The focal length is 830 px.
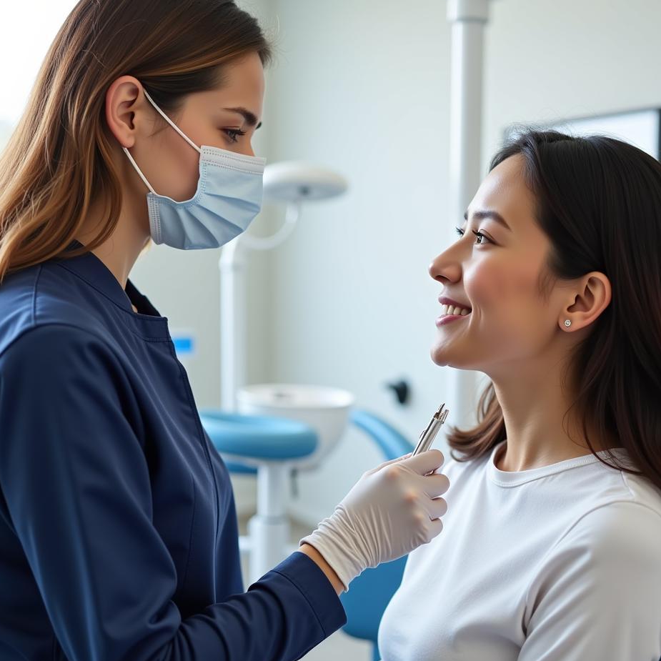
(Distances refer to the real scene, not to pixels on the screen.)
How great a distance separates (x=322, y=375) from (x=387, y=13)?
1682 millimetres

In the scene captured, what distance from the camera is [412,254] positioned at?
11.4ft

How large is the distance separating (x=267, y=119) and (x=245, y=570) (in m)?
2.25

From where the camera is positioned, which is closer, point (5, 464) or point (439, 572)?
point (5, 464)

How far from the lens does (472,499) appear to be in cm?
121

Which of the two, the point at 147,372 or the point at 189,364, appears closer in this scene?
the point at 147,372

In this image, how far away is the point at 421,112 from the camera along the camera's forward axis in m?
3.41

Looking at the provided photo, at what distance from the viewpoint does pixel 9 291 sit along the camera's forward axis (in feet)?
2.80

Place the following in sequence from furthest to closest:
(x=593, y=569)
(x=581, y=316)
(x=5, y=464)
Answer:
(x=581, y=316) → (x=593, y=569) → (x=5, y=464)

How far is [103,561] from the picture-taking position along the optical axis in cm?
76

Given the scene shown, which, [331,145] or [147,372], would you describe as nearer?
[147,372]

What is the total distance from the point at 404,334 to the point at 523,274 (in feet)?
7.95

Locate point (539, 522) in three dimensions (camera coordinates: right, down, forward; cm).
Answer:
(27, 25, 107)

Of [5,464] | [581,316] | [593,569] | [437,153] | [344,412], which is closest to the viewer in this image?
[5,464]

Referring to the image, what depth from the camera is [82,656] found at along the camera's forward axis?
0.77m

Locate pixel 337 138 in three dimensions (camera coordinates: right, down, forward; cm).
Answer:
(3, -90, 388)

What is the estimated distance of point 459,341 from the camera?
45.2 inches

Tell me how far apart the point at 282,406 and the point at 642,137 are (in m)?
1.37

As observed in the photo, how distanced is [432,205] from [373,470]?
95.5 inches

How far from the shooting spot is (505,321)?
1121mm

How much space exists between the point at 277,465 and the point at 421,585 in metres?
1.07

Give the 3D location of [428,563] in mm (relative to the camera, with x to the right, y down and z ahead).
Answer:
(142, 338, 1205)

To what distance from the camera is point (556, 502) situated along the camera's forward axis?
1.06 m
